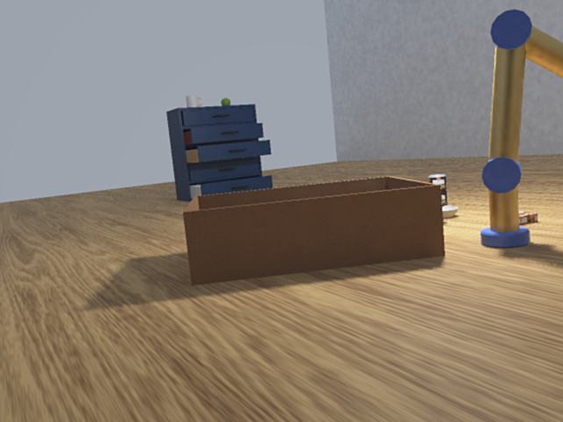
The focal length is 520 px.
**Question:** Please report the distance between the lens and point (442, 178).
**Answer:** 2.00 m

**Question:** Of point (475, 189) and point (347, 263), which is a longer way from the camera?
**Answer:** Point (475, 189)

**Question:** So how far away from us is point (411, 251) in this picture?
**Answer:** 1.23 m

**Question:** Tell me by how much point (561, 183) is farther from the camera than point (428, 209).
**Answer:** 1.17 m

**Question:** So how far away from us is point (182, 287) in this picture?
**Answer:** 1.18 m

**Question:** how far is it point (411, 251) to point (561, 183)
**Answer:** 1.53 m

